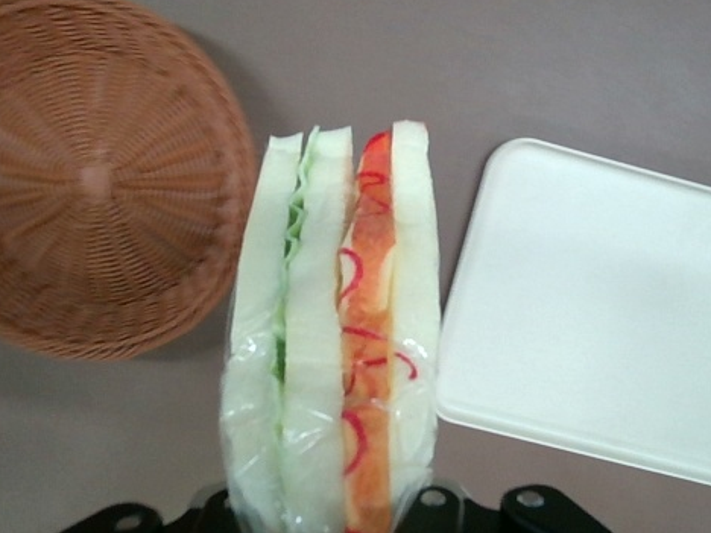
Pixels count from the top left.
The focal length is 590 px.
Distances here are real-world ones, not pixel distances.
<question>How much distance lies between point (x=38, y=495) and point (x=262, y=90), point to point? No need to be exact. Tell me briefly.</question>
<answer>Straight line: 45 cm.</answer>
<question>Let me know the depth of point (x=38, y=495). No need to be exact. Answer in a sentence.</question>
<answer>It's roughly 61 cm from the lens.</answer>
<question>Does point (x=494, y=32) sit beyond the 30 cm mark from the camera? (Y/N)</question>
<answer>Y</answer>
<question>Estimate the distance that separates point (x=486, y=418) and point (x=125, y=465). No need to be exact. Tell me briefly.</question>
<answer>About 35 cm apart.</answer>
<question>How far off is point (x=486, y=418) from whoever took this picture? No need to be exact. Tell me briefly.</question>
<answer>Maybe 54 cm.</answer>
